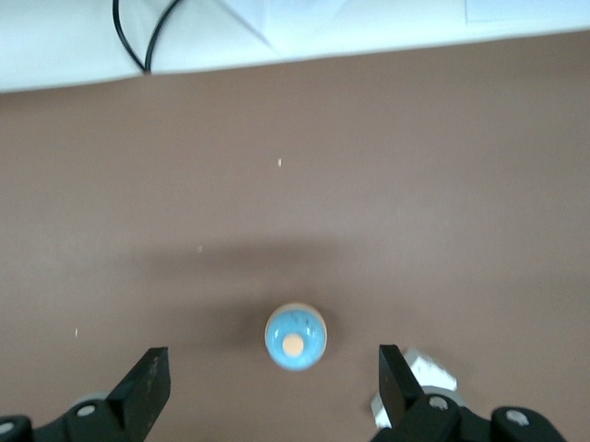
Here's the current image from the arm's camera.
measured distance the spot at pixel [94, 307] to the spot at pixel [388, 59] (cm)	42.2
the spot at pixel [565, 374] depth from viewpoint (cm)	35.4
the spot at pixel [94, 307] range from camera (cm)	39.2
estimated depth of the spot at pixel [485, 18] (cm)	38.1
